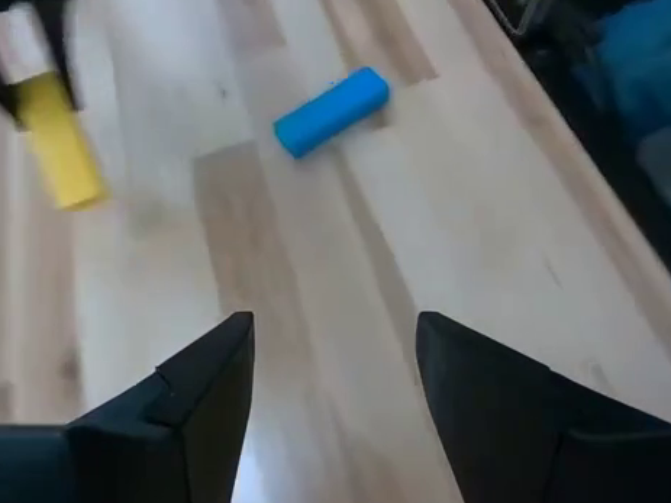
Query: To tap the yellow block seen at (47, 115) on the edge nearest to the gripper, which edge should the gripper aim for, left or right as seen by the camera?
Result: right
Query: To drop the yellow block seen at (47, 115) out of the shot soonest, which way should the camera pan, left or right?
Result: right
